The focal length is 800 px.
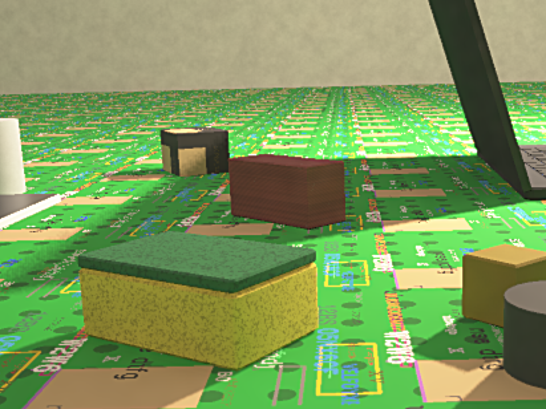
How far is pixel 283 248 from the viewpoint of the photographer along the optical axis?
1.234ft

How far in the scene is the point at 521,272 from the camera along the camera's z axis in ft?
1.18

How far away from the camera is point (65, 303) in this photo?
447 mm

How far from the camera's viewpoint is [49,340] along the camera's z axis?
0.39m

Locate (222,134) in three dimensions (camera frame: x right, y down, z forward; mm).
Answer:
(-58, -81, 940)

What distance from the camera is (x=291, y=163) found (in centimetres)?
62.0

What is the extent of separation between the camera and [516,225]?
596mm

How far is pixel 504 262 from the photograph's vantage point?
0.36 m

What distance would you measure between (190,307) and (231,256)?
1.36 inches

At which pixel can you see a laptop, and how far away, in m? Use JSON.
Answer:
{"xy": [494, 126], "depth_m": 0.747}

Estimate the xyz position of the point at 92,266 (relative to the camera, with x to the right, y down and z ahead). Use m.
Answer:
(-0.083, 0.029, 0.376)

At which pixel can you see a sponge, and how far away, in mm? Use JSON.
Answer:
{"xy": [199, 296], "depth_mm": 338}

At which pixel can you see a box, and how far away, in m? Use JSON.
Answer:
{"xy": [194, 150], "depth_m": 0.930}

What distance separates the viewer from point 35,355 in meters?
0.37
